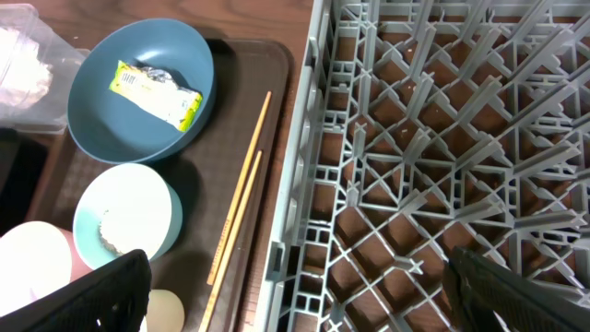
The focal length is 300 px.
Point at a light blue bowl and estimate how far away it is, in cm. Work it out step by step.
Position in the image: (130, 190)
Edge pixels: (73, 222), (181, 205)
Size in the image = √((181 − 73)² + (222 − 205)²) = 109 px
Actual size ≈ 12.1 cm
Depth = focal length × actual size / size in the image = 300 × 12.1 / 109 = 33.3 cm
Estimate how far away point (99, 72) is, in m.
0.41
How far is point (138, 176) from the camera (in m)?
0.35
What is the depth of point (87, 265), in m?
0.33
